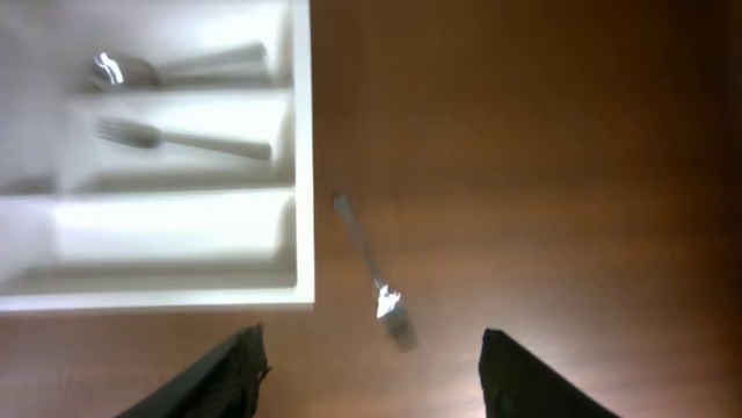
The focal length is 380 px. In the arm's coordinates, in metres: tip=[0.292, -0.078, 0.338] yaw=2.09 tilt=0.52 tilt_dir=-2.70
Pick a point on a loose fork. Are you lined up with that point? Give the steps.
Loose fork: pixel (373, 273)
Going straight down, the gripper lands at: (355, 263)
Gap right in the image ≈ 0.021 m
Gap up in the image ≈ -0.011 m
Image right, in the arm's axes = (cos(yaw), sin(yaw)) = (cos(2.09), sin(2.09)) = (-0.496, 0.868)
Image up, in the arm's axes = (-sin(yaw), cos(yaw)) = (-0.868, -0.496)
Move = gap right * image right + gap up * image up = 0.021 * (-0.496, 0.868) + (-0.011) * (-0.868, -0.496) = (-0.001, 0.024) m
Target = tip + move = (0.292, -0.078) + (-0.001, 0.024) = (0.291, -0.054) m
Distance to move = sqrt((-0.001)^2 + 0.024^2) = 0.024 m
Lined up (within 0.02 m)? 0.024 >= 0.02, so no
